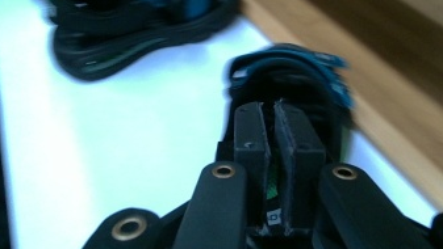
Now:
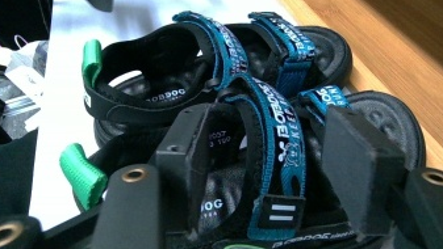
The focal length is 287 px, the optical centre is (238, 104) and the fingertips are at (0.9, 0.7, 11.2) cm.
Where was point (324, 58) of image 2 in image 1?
out of view
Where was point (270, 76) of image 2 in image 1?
[180, 0]
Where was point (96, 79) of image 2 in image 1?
out of view
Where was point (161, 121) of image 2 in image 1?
[107, 29]
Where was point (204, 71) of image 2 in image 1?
out of view
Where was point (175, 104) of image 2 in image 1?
[114, 13]
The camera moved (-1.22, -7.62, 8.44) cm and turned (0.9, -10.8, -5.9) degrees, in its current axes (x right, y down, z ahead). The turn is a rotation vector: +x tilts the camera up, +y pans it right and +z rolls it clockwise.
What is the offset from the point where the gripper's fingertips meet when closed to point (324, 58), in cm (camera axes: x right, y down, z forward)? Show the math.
Same point in image 1: out of view, so can't triangulate
Depth ≈ 20.5 cm
Right of the camera = (x − centre x) × depth ÷ focal length = (324 − 238) × 20.5 ÷ 287 = 6.1 cm
Down from the camera = (y − centre y) × depth ÷ focal length = (58 − 104) × 20.5 ÷ 287 = -3.3 cm
Offset = (right, down, depth) − fingertips = (6.1, -3.3, 20.5) − (0.9, 0.7, 11.2) = (5.2, -4.0, 9.3) cm
Is that point where the fingertips would close? no
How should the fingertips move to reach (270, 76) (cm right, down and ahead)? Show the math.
Same point in image 1: (180, 0)
Lens distortion: small
Without the rotation = (180, 0) rotated by (-0.9, 10.8, 5.9) degrees = (245, 4)
Shift in y = 4 − 76 = -72 px
Pixels from centre = 4 − 104 = -100 px
Depth = (focal length × move down − pixels from centre × move ahead) ÷ shift = (287 × (-7.62) − (-100) × 8.44) ÷ (-72) = (-2186.94 − (-844)) ÷ (-72) = -1342.94 ÷ (-72) = 18.7 cm
Right of the camera = (x − centre x) × depth ÷ focal length = (270 − 238) × 18.7 ÷ 287 = 2.1 cm
Down from the camera = (y − centre y) × depth ÷ focal length = (76 − 104) × 18.7 ÷ 287 = -1.8 cm
Offset = (right, down, depth) − fingertips = (2.1, -1.8, 18.7) − (0.9, 0.7, 11.2) = (1.2, -2.5, 7.5) cm
Is that point where the fingertips would close? no
